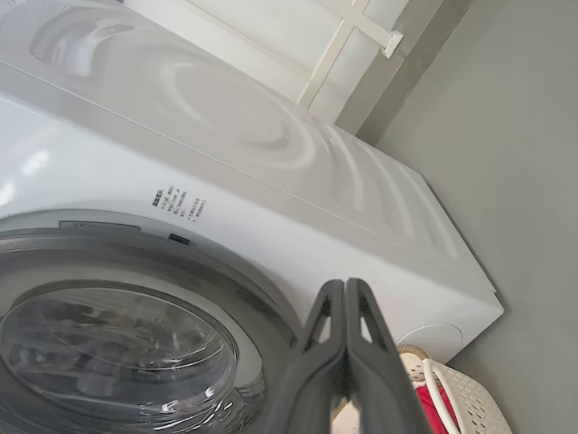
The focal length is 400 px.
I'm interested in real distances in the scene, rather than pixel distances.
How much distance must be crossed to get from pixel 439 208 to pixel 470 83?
0.341 meters

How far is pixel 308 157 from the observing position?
56.4cm

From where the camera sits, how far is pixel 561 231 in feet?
1.623

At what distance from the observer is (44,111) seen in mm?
359

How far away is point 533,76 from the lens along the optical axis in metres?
0.653

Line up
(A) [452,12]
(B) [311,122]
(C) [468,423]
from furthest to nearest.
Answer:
(A) [452,12] > (B) [311,122] > (C) [468,423]

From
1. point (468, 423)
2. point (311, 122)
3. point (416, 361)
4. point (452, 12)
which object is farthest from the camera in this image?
point (452, 12)

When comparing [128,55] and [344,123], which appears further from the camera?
[344,123]

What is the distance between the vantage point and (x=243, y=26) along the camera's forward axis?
45.16 inches

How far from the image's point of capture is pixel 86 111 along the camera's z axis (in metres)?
0.386

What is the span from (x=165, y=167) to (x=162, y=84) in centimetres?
17.4

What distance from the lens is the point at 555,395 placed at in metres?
0.421

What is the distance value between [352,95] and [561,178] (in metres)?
0.803

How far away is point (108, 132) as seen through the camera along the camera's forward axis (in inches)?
14.94

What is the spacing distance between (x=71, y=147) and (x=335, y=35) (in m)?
0.905

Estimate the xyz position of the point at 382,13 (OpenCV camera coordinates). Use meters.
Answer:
(0.272, -0.598, 1.143)

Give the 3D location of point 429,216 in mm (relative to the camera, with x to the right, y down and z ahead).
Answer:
(229, 0, 628)

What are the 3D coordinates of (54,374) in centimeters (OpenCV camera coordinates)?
(-32.7, 22.0, 57.0)

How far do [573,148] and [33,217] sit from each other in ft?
2.200

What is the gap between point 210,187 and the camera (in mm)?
399

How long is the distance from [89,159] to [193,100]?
0.592ft

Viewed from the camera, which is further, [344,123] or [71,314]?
[344,123]

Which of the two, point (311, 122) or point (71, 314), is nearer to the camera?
point (71, 314)
